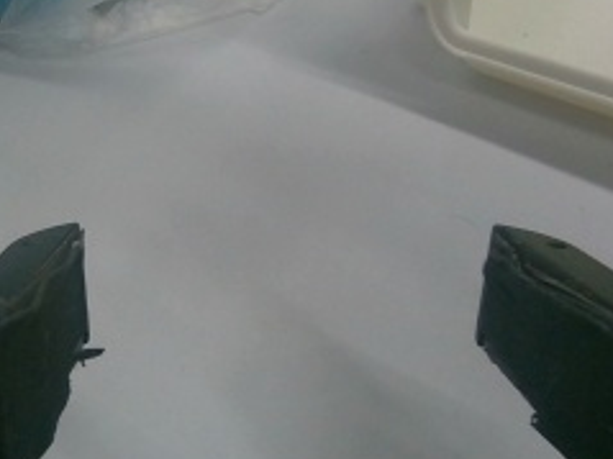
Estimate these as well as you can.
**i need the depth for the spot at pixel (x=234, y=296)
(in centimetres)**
14.9 centimetres

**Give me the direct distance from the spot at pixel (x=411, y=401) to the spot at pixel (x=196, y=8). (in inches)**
6.8 inches

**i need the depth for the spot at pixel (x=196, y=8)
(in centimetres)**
22.3 centimetres

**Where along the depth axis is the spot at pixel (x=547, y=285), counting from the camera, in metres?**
0.085 metres

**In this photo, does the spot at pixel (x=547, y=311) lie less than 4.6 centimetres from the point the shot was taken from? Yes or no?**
No

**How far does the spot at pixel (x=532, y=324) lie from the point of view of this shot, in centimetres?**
8.8 centimetres

